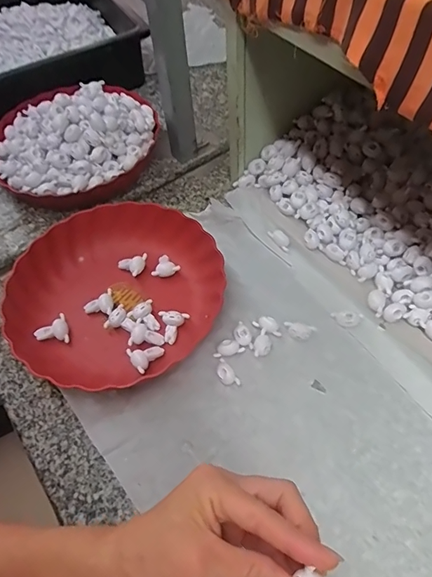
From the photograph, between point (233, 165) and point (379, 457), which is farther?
point (233, 165)

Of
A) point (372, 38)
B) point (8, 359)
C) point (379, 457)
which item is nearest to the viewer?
point (372, 38)

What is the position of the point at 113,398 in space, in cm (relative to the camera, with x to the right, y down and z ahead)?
(-10.8, 11.6, 42.9)

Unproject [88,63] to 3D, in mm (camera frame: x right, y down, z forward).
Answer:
(-207, -358, 694)

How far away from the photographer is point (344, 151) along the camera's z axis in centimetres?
55.2

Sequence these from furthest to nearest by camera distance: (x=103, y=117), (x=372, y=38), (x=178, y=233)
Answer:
(x=103, y=117)
(x=178, y=233)
(x=372, y=38)

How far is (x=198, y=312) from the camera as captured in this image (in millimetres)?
486

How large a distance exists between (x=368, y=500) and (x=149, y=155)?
49.4 centimetres

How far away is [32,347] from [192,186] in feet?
1.042

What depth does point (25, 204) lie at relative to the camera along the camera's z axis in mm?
615

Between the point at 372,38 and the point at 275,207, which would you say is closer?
the point at 372,38

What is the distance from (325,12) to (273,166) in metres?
0.230

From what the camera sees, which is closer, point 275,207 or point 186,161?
point 275,207

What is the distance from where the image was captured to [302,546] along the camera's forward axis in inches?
8.30

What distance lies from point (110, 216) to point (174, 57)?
0.206 m

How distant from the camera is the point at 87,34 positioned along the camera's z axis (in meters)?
0.793

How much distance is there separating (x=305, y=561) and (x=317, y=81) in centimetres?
53.0

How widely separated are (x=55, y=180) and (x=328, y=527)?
0.513 metres

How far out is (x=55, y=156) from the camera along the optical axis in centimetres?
56.4

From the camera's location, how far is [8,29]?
788 mm

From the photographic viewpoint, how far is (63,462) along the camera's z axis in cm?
40.0

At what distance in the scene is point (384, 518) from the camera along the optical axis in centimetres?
35.8

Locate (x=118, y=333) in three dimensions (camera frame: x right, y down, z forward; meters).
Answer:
(-0.113, 0.053, 0.477)
